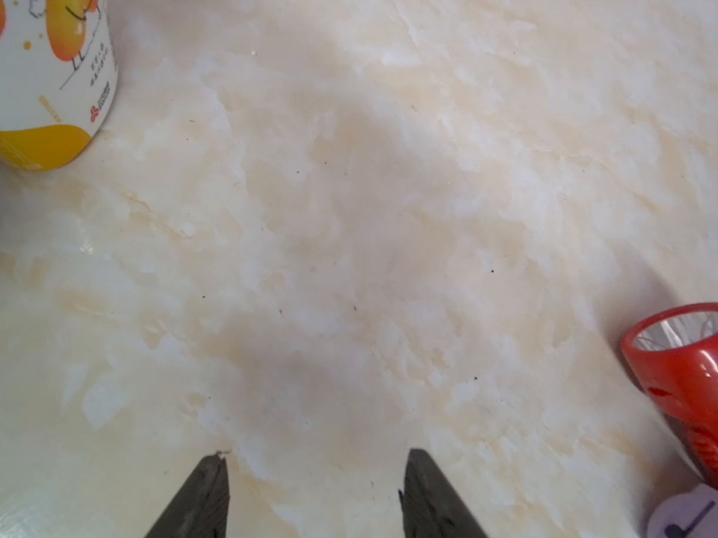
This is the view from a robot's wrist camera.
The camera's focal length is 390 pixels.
**Question:** Could you estimate how far the surface at (x=413, y=51) is from the camera? A rough figure will do. Say it as you would aloud.
**Answer:** nine inches

**Question:** Relative to the surface at (x=379, y=225), how far back does the surface at (x=533, y=125) sit? A rough figure will do. Say it as you would aloud.
**Answer:** two inches

**Question:** Camera-to-surface at (x=576, y=85) range? A rough figure will do. Say it as you would aloud.
**Answer:** ten inches

